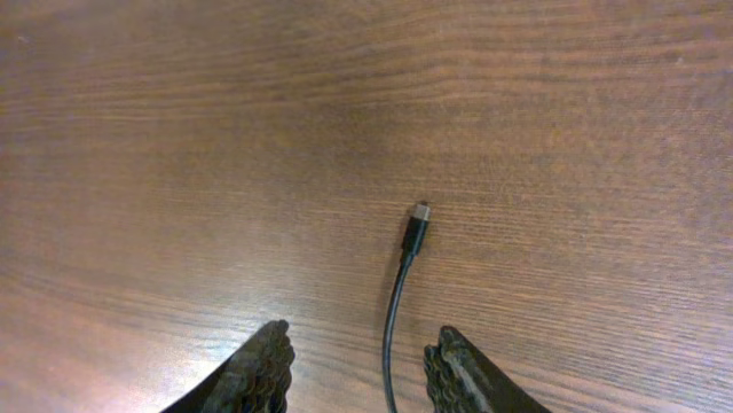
The spot at (540, 313) vs the spot at (135, 138): is the first one nearer the camera?
yes
Report the point-to-point distance between the spot at (53, 238) and the spot at (275, 340). In inches, please. Tell me briefly.
The spot at (53, 238) and the spot at (275, 340) sit about 15.9 in from each other.
Compute the depth of the spot at (275, 340) in camera coordinates. In inches, please. Tell me briefly.
Seen from the camera, the spot at (275, 340) lies at a depth of 3.3 in.
